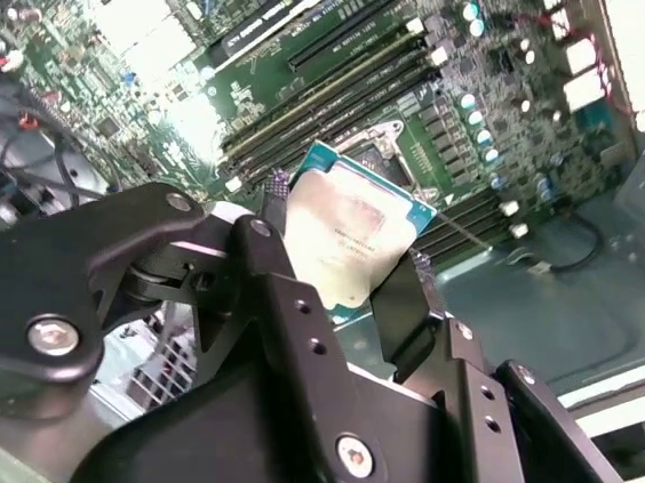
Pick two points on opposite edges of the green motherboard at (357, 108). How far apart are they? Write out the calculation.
Real size ~ 35.3 cm
Endpoints: (50, 108), (607, 108)
Apparent size = 607 - 50 = 557 px
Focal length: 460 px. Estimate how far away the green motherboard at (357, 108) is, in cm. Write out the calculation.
Distance = focal length * real size / apparent size = 460 * 35.3 / 557 = 29.2 cm
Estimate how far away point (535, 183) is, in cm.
31.3
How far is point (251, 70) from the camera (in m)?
0.28
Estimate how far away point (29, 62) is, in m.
0.28
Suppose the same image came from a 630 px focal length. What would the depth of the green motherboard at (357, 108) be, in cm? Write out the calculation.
Distance = focal length * real size / apparent size = 630 * 35.3 / 557 = 39.9 cm
